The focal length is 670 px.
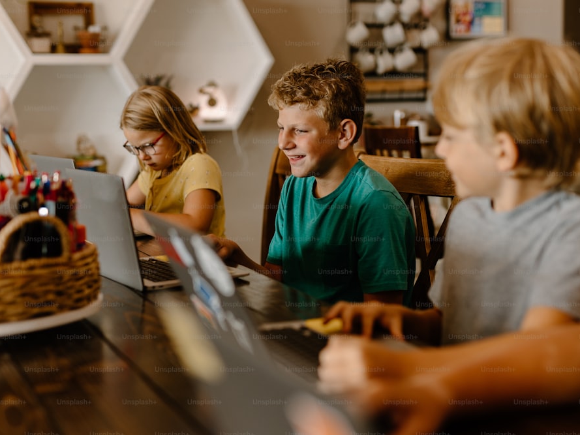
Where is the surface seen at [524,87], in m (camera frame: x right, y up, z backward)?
(0.28, 0.15, -0.79)

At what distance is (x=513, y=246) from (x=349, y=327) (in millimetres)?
234

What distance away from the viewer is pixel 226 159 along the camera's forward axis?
11.9 feet

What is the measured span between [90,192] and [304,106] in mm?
568

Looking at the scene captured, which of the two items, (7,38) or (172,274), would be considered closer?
(172,274)

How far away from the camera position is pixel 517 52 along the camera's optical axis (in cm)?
81

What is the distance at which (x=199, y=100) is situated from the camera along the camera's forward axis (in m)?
3.42

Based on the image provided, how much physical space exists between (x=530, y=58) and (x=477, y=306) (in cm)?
33

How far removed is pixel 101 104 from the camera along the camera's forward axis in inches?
129

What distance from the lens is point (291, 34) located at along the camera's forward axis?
11.8 ft

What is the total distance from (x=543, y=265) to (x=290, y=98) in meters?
0.90

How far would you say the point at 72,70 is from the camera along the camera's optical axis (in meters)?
3.15

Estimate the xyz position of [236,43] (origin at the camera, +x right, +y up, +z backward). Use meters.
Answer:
(-0.28, 0.91, -3.48)

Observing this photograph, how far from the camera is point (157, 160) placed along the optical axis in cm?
207

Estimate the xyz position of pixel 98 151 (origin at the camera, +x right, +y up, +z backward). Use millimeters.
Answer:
(-941, 323, -3302)

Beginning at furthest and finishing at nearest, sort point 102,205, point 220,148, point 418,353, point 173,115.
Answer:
point 220,148, point 173,115, point 102,205, point 418,353

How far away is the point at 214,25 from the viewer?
3.44 meters

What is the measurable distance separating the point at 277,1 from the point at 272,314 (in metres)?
2.89

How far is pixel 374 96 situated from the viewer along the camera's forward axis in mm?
3837

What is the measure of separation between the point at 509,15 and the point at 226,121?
76.8 inches

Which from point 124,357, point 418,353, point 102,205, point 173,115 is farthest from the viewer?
point 173,115

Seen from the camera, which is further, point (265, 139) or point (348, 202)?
point (265, 139)

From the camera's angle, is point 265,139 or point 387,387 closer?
point 387,387
